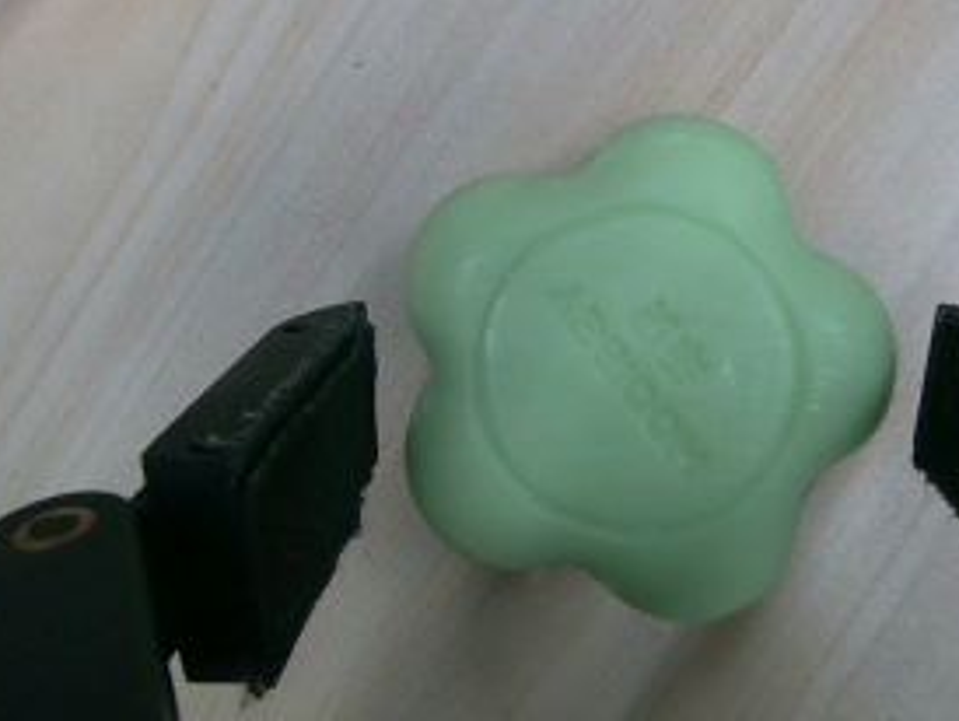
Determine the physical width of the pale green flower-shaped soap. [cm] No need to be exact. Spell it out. six centimetres
